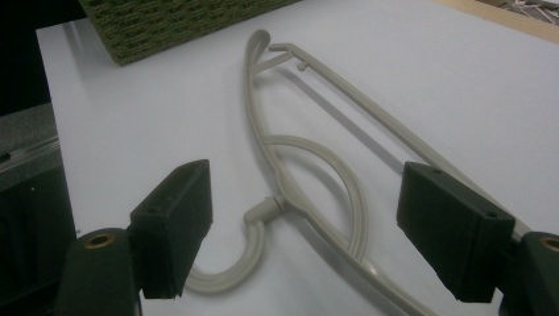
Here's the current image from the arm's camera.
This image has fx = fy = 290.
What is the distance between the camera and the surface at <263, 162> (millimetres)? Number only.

241

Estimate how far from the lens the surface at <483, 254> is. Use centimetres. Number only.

7

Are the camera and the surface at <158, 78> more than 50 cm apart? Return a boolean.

False

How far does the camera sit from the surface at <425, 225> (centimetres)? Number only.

9

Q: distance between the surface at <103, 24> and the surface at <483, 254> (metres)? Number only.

0.39

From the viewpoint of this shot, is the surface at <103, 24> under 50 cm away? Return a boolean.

True

